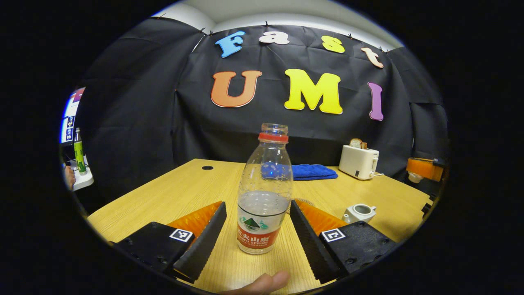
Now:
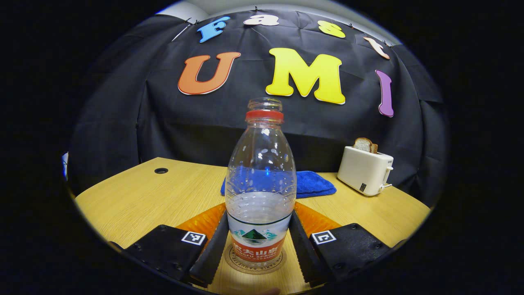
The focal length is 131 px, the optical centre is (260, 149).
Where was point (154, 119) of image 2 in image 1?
[189, 126]
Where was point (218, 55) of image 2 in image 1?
[243, 73]
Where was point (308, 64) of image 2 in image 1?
[315, 83]
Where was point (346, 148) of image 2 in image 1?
[344, 146]
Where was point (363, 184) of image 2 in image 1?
[357, 171]
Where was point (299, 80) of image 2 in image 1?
[308, 96]
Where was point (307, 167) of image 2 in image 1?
[316, 161]
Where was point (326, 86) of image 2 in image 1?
[328, 101]
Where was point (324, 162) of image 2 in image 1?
[329, 156]
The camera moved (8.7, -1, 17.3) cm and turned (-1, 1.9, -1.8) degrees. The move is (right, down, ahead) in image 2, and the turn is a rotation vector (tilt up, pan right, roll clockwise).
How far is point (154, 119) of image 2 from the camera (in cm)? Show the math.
Match in image 1: (189, 126)
Lens distortion: too large to triangulate
Depth by eye ≈ 46.0 cm
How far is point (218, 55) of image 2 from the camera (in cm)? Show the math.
Match in image 1: (243, 73)
Lens distortion: too large to triangulate
Depth by eye ≈ 42.1 cm
